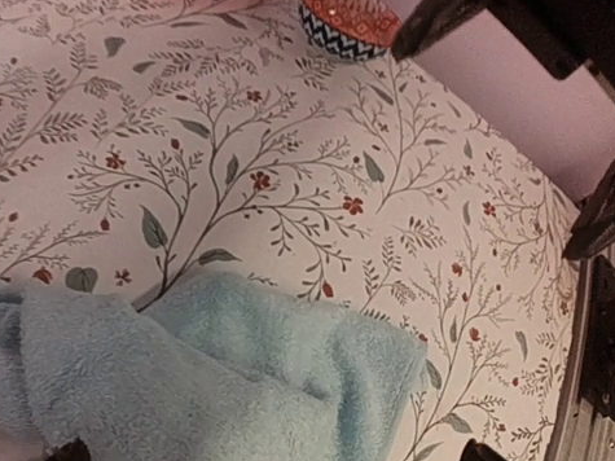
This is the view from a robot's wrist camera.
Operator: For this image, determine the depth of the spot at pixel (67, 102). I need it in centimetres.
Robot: about 29.0 centimetres
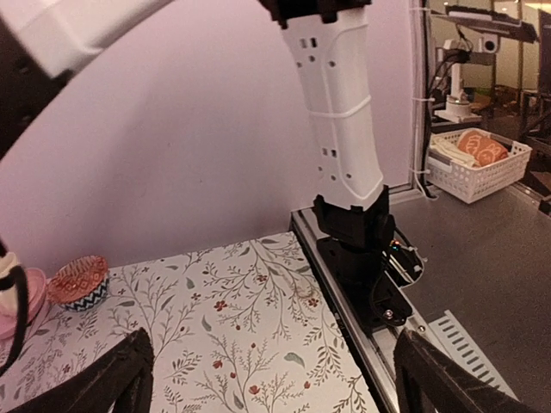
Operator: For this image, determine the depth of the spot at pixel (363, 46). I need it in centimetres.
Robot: about 21.2 centimetres
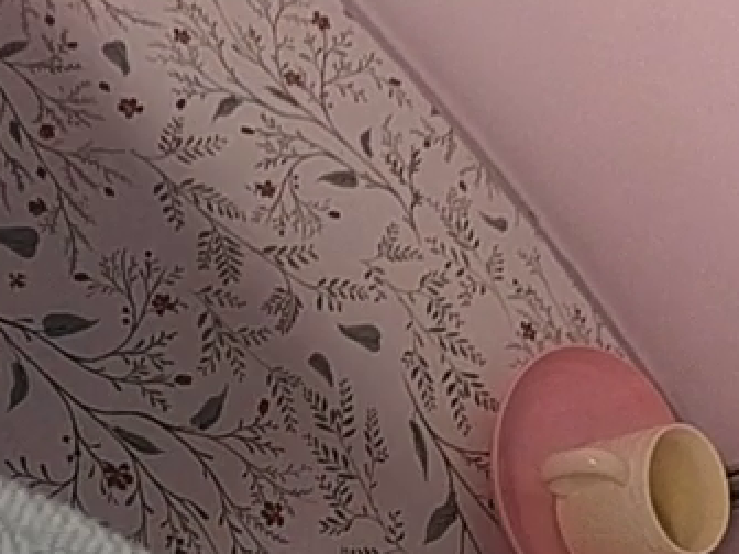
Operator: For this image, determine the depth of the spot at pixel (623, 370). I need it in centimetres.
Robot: about 55.2 centimetres
